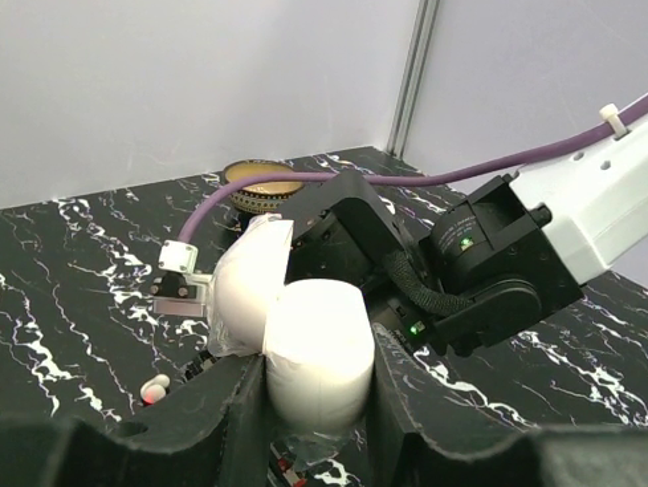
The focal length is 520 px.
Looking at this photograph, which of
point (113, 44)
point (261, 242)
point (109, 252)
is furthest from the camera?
point (113, 44)

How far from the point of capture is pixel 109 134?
2.314 ft

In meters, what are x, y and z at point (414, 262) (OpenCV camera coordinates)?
(0.050, 0.011, 0.287)

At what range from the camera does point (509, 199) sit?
0.972 ft

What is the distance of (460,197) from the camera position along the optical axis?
907 millimetres

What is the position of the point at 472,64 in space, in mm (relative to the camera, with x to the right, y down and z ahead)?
(264, -318, 929)

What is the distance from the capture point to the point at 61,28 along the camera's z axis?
0.61 metres

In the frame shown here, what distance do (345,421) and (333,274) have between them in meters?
0.17

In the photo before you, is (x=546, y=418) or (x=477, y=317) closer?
(x=477, y=317)

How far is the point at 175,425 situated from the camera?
73mm

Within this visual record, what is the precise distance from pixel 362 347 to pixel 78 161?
68.8 centimetres

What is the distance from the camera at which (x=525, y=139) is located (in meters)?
0.89

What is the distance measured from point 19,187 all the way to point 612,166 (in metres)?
0.67

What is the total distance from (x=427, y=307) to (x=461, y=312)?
0.060ft

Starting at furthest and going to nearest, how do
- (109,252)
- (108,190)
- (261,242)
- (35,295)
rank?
(108,190), (109,252), (35,295), (261,242)

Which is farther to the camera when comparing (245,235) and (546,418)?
(546,418)

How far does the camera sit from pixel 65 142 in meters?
0.67

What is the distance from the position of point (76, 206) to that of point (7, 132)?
0.12m

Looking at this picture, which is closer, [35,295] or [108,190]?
[35,295]

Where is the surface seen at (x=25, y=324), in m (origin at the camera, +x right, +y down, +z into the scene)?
(-0.284, 0.077, 0.486)

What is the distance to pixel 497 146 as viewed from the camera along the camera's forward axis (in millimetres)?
927

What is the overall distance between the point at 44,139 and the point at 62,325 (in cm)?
28.2

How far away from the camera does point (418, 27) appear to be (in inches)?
38.42
